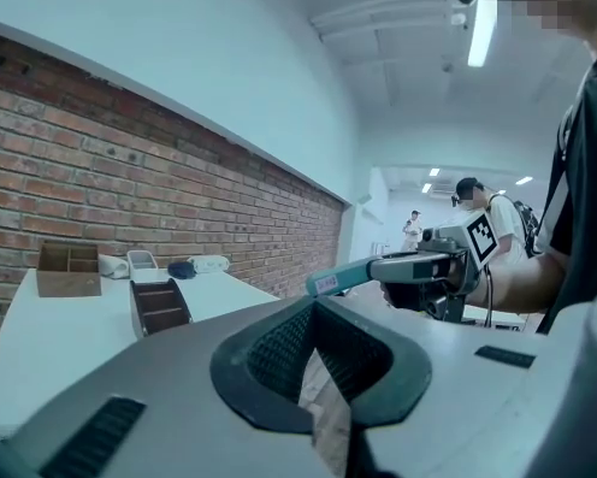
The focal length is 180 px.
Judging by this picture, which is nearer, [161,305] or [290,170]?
[161,305]

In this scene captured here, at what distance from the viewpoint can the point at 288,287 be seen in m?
1.632

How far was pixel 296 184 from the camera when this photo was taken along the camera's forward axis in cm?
146.4

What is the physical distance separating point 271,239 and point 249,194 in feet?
1.271

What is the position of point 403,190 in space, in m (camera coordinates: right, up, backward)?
(3.413, 1.487, -5.188)

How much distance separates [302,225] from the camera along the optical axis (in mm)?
1669

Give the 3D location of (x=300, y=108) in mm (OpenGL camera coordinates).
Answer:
(3, 915, -1084)

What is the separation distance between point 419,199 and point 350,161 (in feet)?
13.628

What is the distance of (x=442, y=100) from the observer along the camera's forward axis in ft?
5.652

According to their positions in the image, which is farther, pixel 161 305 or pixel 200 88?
pixel 200 88

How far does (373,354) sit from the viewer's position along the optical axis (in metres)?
0.069

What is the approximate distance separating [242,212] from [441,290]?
3.335 ft

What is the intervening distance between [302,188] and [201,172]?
93.7 cm

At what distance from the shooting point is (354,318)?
8.7 centimetres

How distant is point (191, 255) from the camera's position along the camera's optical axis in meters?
0.828

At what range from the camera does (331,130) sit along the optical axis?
5.108 feet

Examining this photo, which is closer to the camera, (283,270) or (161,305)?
(161,305)

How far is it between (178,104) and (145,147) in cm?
21.5

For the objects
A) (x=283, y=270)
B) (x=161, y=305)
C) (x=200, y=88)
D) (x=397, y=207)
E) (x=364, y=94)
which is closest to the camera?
(x=161, y=305)

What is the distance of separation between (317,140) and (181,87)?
111.2 cm

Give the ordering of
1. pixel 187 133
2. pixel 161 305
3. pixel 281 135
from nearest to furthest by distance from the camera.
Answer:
pixel 161 305, pixel 187 133, pixel 281 135

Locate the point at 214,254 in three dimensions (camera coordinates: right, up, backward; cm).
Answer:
(-44.6, -9.1, -94.1)

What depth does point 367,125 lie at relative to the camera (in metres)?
2.323
